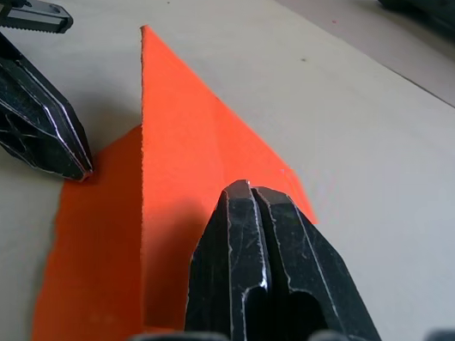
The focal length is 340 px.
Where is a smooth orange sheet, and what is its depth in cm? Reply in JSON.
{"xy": [182, 180], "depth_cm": 10.2}
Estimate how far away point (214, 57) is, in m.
0.22
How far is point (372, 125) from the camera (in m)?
0.20
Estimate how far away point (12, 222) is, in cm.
11.7
